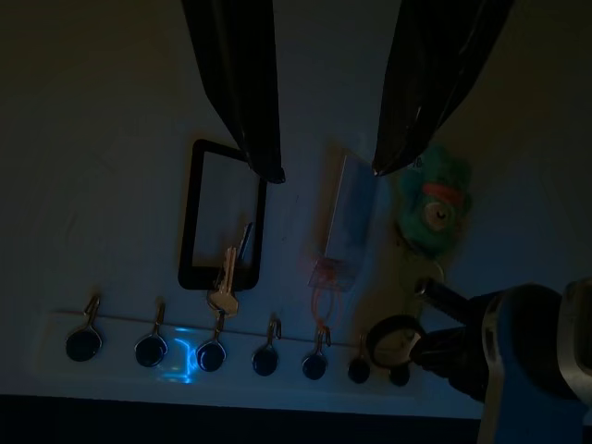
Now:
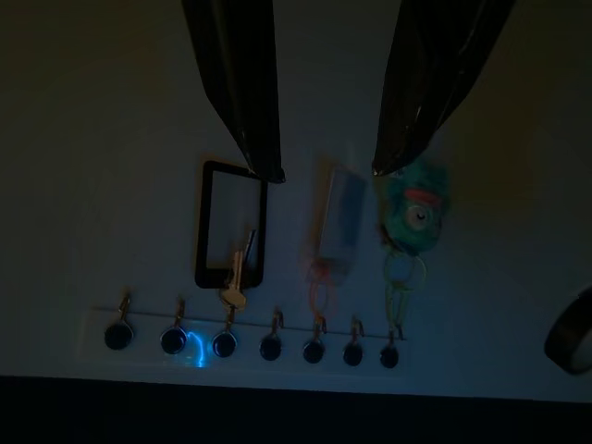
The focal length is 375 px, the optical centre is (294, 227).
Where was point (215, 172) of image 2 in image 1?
[206, 153]
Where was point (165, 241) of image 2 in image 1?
[144, 233]
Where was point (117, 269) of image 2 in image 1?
[84, 264]
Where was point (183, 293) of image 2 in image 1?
[164, 295]
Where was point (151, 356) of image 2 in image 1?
[123, 369]
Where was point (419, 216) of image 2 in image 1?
[439, 215]
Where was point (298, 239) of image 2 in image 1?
[301, 235]
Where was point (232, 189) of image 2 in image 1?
[226, 174]
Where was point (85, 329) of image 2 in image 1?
[42, 336]
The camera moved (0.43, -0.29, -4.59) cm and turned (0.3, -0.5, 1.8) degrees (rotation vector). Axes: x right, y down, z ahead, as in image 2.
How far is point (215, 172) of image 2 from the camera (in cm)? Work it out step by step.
Match in image 1: (206, 153)
Lens distortion: small
With the camera's turn undone = (206, 153) rotated by (-0.3, 0.5, -1.8) degrees = (207, 158)
Shift in y = 158 - 172 = -14 px
Pixels from centre = 158 - 227 = -69 px
Depth = (focal length * move down - pixels from centre * move ahead) / shift = (375 * (-0.29) - (-69) * (-4.59)) / (-14) = (-108.75 - 316.71) / (-14) = -425.46 / (-14) = 30.4 cm
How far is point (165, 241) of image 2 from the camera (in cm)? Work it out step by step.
Match in image 1: (144, 233)
Lens distortion: small
With the camera's turn undone = (144, 233) rotated by (-0.3, 0.5, -1.8) degrees = (148, 240)
Shift in x = 148 - 165 = -17 px
Pixels from centre = 148 - 294 = -146 px
Depth = (focal length * move right - pixels from centre * move ahead) / shift = (375 * 0.43 - (-146) * (-4.59)) / (-17) = (161.25 - 670.14) / (-17) = -508.89 / (-17) = 29.9 cm
